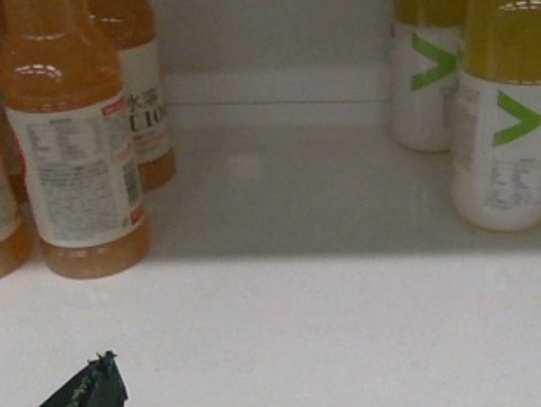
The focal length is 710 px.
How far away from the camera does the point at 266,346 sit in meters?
0.364

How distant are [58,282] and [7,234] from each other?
0.041 metres

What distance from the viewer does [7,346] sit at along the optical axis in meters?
0.379

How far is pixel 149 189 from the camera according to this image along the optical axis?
52.2cm

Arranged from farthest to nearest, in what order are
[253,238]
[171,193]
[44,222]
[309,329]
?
1. [171,193]
2. [253,238]
3. [44,222]
4. [309,329]

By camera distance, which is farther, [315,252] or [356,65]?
[356,65]

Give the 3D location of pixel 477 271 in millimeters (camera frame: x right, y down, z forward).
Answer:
(123, 41, 407)

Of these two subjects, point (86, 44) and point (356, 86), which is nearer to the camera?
point (86, 44)

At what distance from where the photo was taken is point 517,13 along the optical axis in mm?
377

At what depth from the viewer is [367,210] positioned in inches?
18.87

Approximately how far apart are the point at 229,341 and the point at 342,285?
0.251 ft

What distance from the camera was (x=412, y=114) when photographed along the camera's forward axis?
530 mm

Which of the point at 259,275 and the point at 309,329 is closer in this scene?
the point at 309,329

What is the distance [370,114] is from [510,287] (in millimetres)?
243

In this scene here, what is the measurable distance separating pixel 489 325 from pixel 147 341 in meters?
0.181

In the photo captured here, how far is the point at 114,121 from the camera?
1.304 ft

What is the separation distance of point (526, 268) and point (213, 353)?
189 mm

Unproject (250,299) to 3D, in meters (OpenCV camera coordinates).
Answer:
(-0.011, 0.055, 0.400)

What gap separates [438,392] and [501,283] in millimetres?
99

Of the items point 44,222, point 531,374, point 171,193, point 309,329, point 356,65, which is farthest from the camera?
point 356,65

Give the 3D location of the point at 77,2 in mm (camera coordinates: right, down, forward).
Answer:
(-98, -103, 376)

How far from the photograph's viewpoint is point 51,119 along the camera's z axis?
378 mm

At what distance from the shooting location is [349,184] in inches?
20.14
